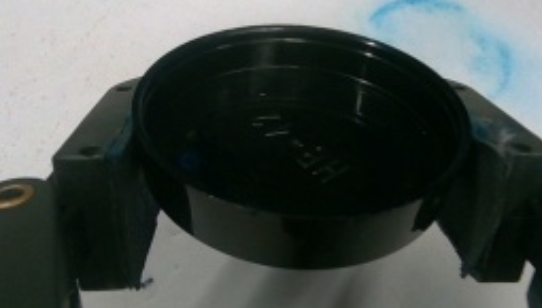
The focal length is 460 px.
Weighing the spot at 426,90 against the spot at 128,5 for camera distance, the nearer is the spot at 426,90.
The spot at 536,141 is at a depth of 0.076 metres.
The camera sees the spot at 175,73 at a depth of 0.095 metres.
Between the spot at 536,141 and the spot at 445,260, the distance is 0.054 metres.
